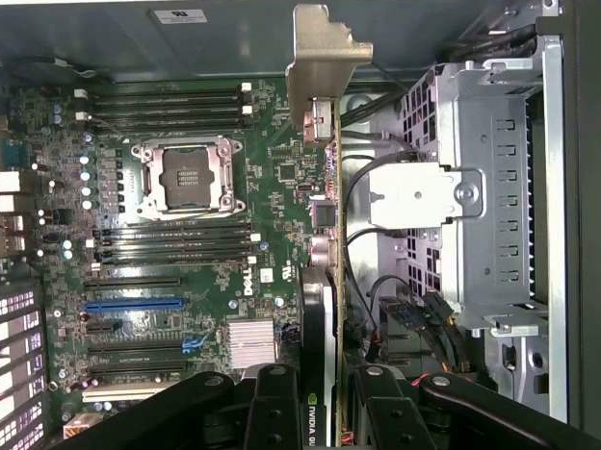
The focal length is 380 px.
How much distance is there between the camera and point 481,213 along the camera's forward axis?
0.924ft

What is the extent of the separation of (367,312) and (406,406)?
0.273 metres

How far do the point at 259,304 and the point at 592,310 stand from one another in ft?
0.835

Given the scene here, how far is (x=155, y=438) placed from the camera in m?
0.079

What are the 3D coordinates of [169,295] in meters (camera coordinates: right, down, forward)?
(-0.123, 0.067, 0.356)

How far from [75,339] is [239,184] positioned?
0.215 metres

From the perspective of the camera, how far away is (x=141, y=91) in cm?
35.0

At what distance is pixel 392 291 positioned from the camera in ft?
1.235

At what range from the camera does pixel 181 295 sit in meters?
0.357

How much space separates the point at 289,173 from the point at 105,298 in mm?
209

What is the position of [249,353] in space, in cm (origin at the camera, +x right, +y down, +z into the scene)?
(-4.8, 12.1, 35.6)

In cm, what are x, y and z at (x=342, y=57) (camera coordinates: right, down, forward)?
(1.3, -5.2, 11.8)

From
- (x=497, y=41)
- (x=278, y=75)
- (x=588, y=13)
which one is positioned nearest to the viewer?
(x=588, y=13)

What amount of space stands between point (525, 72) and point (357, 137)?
0.164 m

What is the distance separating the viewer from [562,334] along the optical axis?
0.218 m

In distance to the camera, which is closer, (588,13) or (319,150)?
(588,13)

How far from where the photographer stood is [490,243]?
282 mm

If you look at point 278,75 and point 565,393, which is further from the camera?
point 278,75

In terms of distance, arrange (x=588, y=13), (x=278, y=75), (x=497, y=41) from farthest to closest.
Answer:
(x=278, y=75) > (x=497, y=41) > (x=588, y=13)

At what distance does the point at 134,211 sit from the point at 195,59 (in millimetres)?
147

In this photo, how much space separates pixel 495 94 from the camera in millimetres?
269

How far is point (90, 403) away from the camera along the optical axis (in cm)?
35.7

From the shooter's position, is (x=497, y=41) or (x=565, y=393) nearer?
(x=565, y=393)
